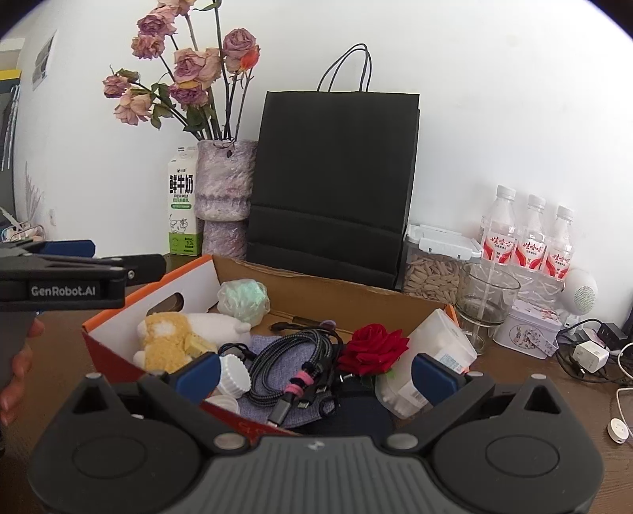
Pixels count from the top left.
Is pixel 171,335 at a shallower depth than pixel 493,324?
yep

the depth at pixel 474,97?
0.373 meters

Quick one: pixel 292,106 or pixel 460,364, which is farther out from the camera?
pixel 292,106

